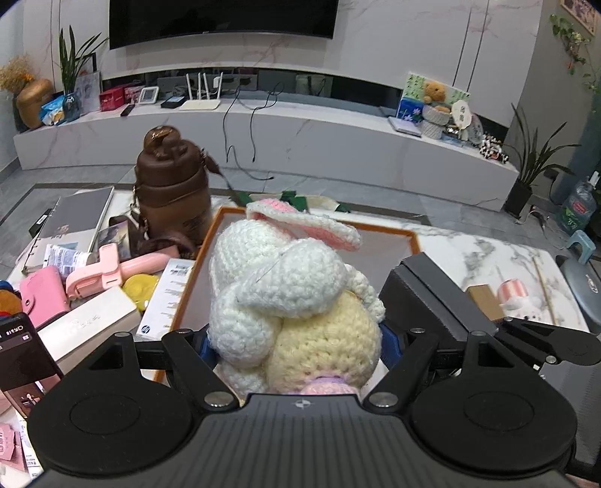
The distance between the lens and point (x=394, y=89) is 129.0 cm.
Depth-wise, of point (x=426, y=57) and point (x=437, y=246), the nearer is point (x=437, y=246).
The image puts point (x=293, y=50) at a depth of 114.1 cm.
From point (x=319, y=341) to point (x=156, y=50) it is 170.7 cm.
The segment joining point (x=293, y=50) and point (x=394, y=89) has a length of 58.1 cm.
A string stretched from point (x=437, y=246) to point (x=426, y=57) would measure 124.5 cm.
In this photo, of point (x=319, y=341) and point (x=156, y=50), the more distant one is point (x=156, y=50).
